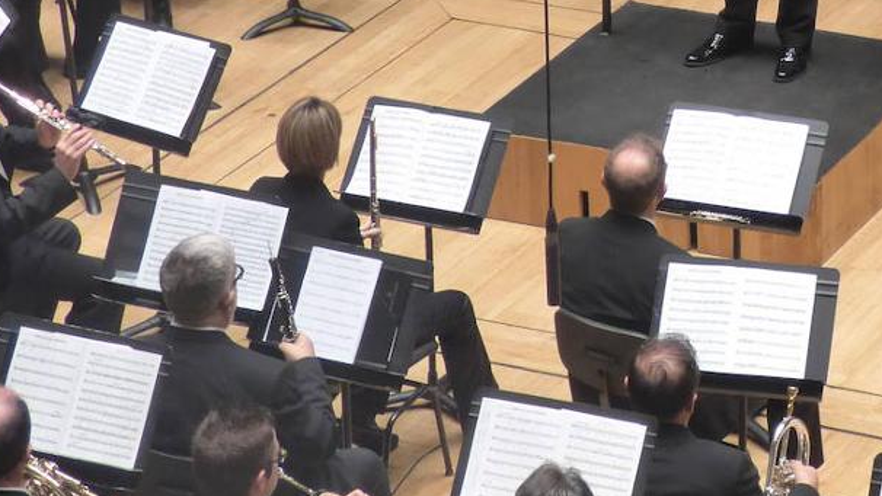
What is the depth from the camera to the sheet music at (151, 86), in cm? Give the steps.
Opposite edges: (93, 64), (212, 104)
Real span across the view ~ 29.6 cm
Span in the image = sqrt((212 - 93)**2 + (104 - 64)**2) = 126 px
Focal length ~ 4960 px
Depth = focal length * real span / span in the image = 4960 * 29.6 / 126 = 1165.2 cm
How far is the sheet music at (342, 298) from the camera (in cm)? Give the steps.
Opposite edges: (349, 252), (319, 357)
Real span across the view ~ 22.3 cm
Span in the image = sqrt((349 - 319)**2 + (357 - 252)**2) = 109 px
Depth = focal length * real span / span in the image = 4960 * 22.3 / 109 = 1014.8 cm
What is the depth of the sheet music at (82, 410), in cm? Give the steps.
Opposite edges: (1, 380), (152, 412)
Real span across the view ~ 29.4 cm
Span in the image = sqrt((152 - 1)**2 + (412 - 380)**2) = 154 px
Depth = focal length * real span / span in the image = 4960 * 29.4 / 154 = 946.9 cm
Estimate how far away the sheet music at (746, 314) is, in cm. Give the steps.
Opposite edges: (657, 319), (813, 319)
Real span across the view ~ 31.1 cm
Span in the image = 813 - 657 = 156 px
Depth = focal length * real span / span in the image = 4960 * 31.1 / 156 = 988.8 cm
